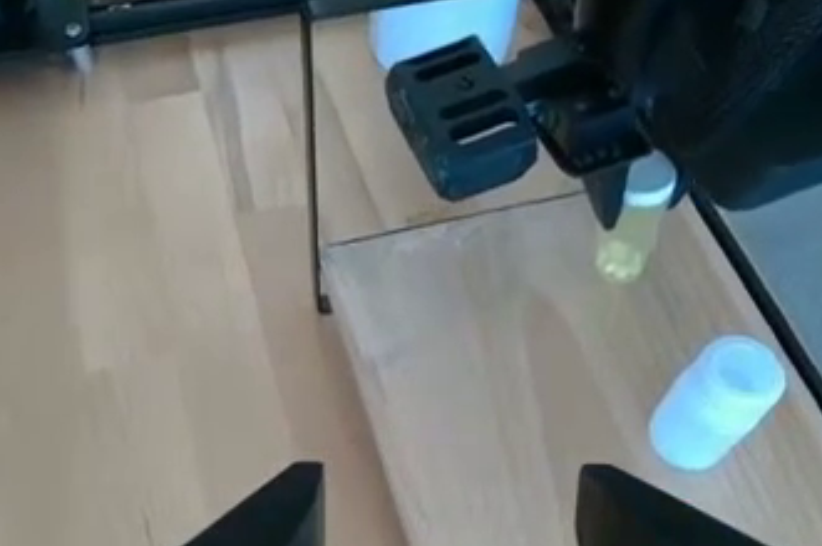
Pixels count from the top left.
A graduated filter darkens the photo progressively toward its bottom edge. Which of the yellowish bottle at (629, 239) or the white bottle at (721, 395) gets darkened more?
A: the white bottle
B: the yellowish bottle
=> A
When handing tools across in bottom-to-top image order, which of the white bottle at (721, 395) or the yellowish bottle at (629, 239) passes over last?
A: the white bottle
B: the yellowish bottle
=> B
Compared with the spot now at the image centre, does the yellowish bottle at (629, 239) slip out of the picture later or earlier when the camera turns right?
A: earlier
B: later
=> B
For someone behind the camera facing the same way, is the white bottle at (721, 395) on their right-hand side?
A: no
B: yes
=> B
